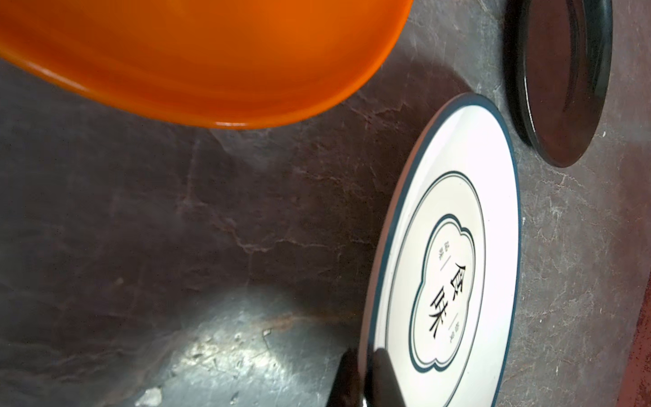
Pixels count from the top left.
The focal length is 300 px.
<question>What's the depth to the surface at (508, 320)?</question>
<answer>About 19.9 cm</answer>
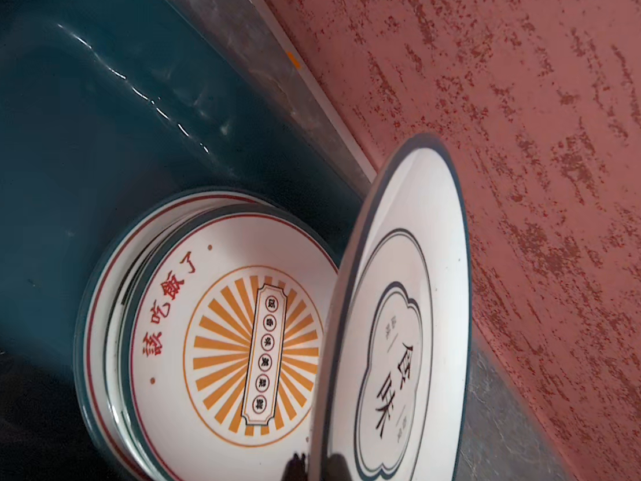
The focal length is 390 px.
<question>What's the depth to the surface at (395, 41)?</question>
<answer>About 36.6 cm</answer>
